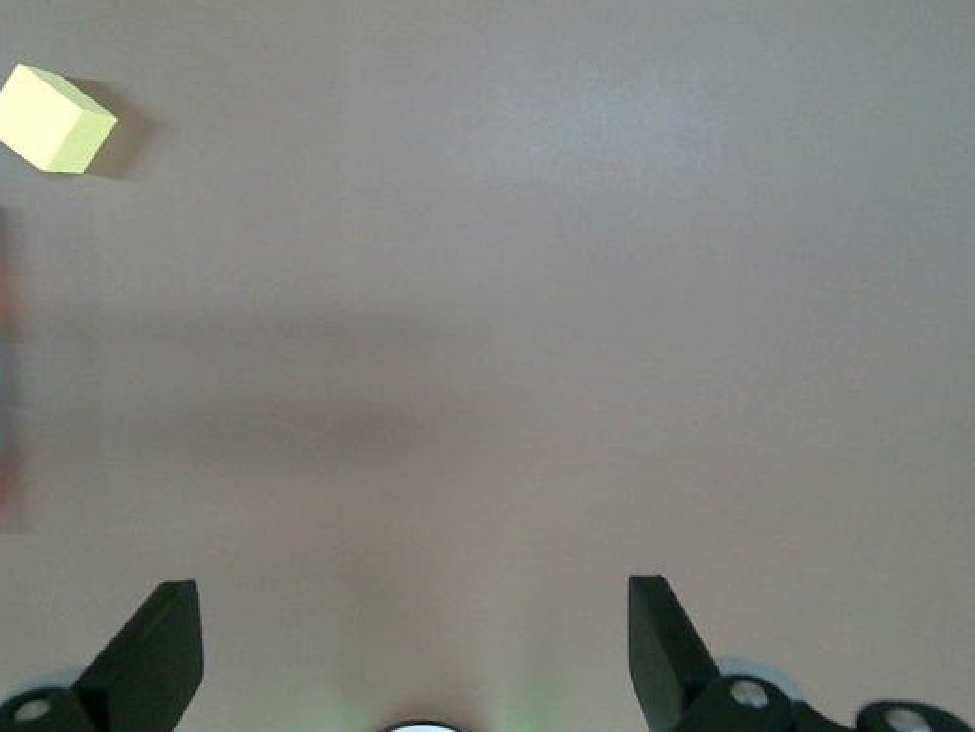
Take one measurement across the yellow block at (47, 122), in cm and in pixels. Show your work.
Actual size ≈ 7.1 cm
Edges: (26, 158), (71, 85)
Size in pixels = √((71 - 26)² + (158 - 85)²) = 86 px
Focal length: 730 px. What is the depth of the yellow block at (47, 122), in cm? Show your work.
Distance = focal length · actual size / size in pixels = 730 · 7.1 / 86 = 60.3 cm
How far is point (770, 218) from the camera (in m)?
0.64
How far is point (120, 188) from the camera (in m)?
0.64
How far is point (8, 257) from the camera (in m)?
0.65
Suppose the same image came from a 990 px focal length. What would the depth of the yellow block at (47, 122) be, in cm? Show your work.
Distance = focal length · actual size / size in pixels = 990 · 7.1 / 86 = 81.7 cm
